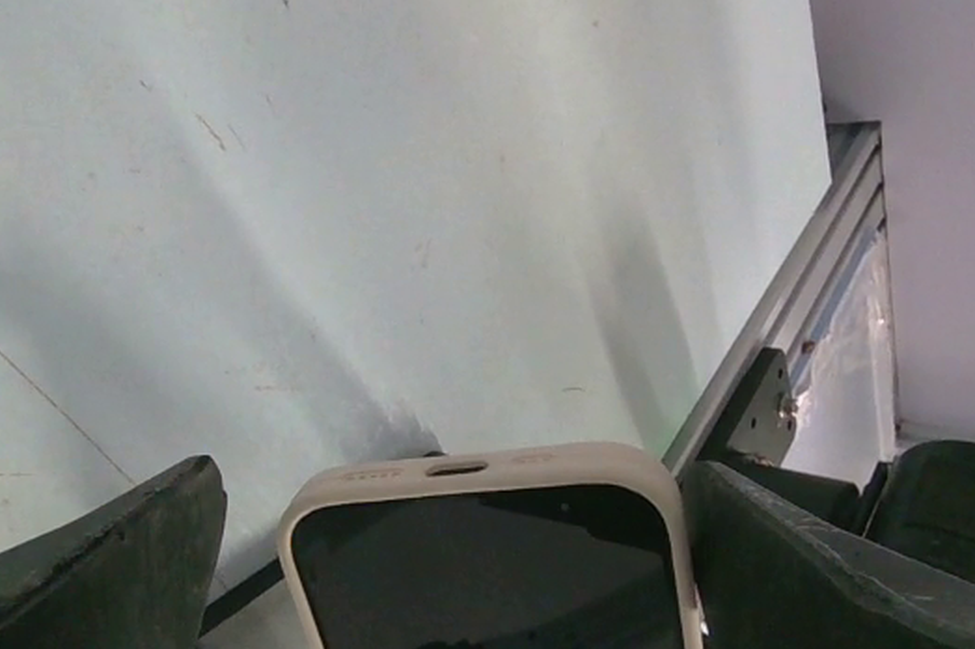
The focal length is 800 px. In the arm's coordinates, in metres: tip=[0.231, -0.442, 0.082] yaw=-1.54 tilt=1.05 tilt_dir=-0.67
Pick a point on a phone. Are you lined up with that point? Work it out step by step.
Phone: pixel (489, 575)
Where the gripper would land if it went straight down: (445, 481)
Gap right in the image ≈ -0.001 m
Gap up in the image ≈ -0.016 m
Image right, in the arm's axes = (cos(yaw), sin(yaw)) = (cos(-1.54), sin(-1.54)) = (0.031, -1.000)
Image up, in the arm's axes = (-sin(yaw), cos(yaw)) = (1.000, 0.031)
Move = gap right · image right + gap up · image up = -0.001 · (0.031, -1.000) + (-0.016) · (1.000, 0.031) = (-0.016, 0.001) m
Goal = tip + move = (0.231, -0.442) + (-0.016, 0.001) = (0.215, -0.441) m
Distance to move = √((-0.016)² + 0.001²) = 0.016 m
Lined up (within 0.02 m)? 0.016 < 0.02, so yes
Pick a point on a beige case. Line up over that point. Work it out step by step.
Beige case: pixel (582, 463)
Where the gripper would land if it went straight down: (445, 481)
Gap right in the image ≈ 0.004 m
Gap up in the image ≈ 0.007 m
Image right, in the arm's axes = (cos(yaw), sin(yaw)) = (cos(-1.54), sin(-1.54)) = (0.031, -1.000)
Image up, in the arm's axes = (-sin(yaw), cos(yaw)) = (1.000, 0.031)
Move = gap right · image right + gap up · image up = 0.004 · (0.031, -1.000) + 0.007 · (1.000, 0.031) = (0.007, -0.004) m
Goal = tip + move = (0.231, -0.442) + (0.007, -0.004) = (0.238, -0.446) m
Distance to move = √(0.007² + (-0.004)²) = 0.008 m
Already lined up (within 0.02 m)? 0.008 < 0.02, so yes
